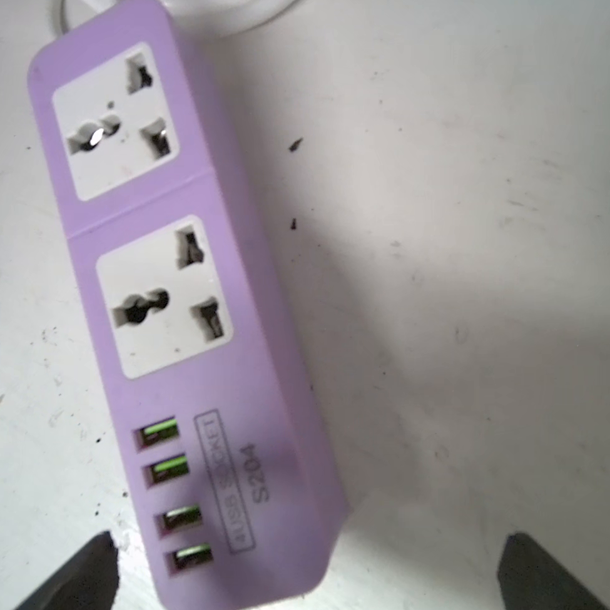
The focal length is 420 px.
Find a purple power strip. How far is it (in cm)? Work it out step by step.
Pixel: (233, 478)
Edges: (111, 10), (265, 602)
Size in the image = sqrt((265 - 111)^2 + (602 - 10)^2) = 612 px
Actual size ≈ 15.9 cm
Depth = focal length * actual size / size in the image = 420 * 15.9 / 612 = 10.9 cm
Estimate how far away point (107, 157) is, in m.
0.12
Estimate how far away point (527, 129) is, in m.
0.14
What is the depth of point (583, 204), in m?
0.13
